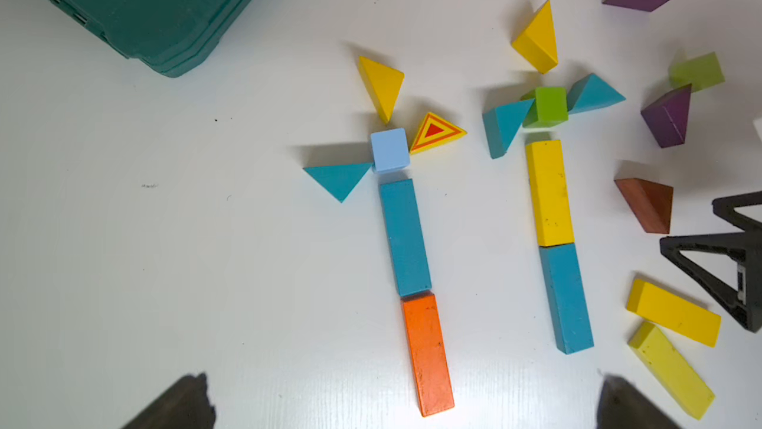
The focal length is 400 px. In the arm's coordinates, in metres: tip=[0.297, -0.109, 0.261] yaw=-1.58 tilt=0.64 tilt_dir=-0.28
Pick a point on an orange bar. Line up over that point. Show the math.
Orange bar: pixel (427, 354)
Spot straight below the gripper: (348, 280)
Error right in the picture ≈ 0.066 m
Error up in the picture ≈ -0.057 m
Picture right, in the arm's axes = (cos(yaw), sin(yaw)) = (cos(-1.58), sin(-1.58)) = (-0.009, -1.000)
Picture up, in the arm's axes = (-sin(yaw), cos(yaw)) = (1.000, -0.009)
Move = error right × picture right + error up × picture up = 0.066 × (-0.009, -1.000) + (-0.057) × (1.000, -0.009) = (-0.058, -0.065) m
New position = tip + move = (0.297, -0.109) + (-0.058, -0.065) = (0.239, -0.174) m
Distance to move = √((-0.058)² + (-0.065)²) = 0.087 m
Lined up before the move (within 0.02 m)? 0.087 ≥ 0.02, so no
